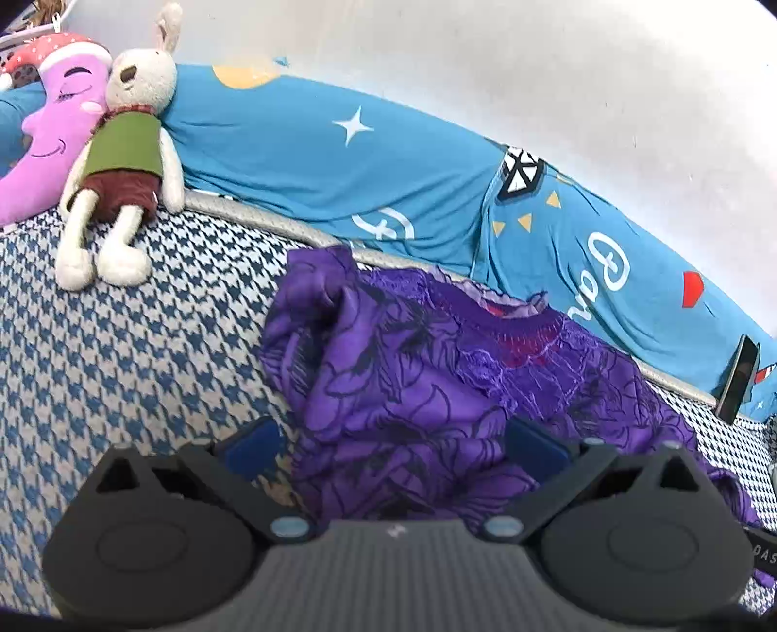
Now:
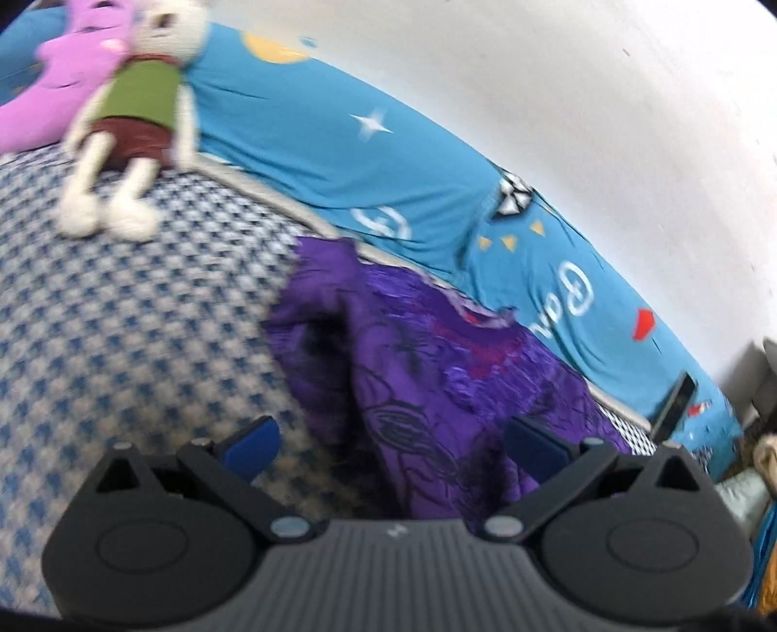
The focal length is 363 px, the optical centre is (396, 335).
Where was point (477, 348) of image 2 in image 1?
[504, 343]
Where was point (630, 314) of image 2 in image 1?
[674, 280]
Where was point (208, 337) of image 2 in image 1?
[198, 369]
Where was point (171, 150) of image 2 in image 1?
[161, 192]
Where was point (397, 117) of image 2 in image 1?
[381, 114]
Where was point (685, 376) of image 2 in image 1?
[744, 339]
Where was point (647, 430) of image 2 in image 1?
[713, 406]
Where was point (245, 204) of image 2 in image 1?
[241, 231]
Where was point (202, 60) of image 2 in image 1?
[175, 102]
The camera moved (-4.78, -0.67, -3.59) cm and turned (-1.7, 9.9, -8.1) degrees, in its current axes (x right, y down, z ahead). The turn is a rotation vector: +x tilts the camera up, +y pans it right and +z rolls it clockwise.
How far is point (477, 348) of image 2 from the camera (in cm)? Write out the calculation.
Same point in image 1: (504, 343)
Lens distortion: small
Corrected for the turn = (504, 343) rotated by (1.7, -9.9, 8.1) degrees = (437, 342)
Parallax in x = 437 - 477 = -40 px
Pixels from centre = 437 - 396 = 41 px
Depth = (focal length * move right - pixels from centre * move ahead) / parallax = (363 * (-4.78) - 41 * (-3.59)) / (-40) = (-1735.14 - (-147.19)) / (-40) = -1587.95 / (-40) = 39.7 cm
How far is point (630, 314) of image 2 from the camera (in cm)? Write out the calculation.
Same point in image 1: (674, 280)
Lens distortion: too large to triangulate
Depth: about 51.2 cm
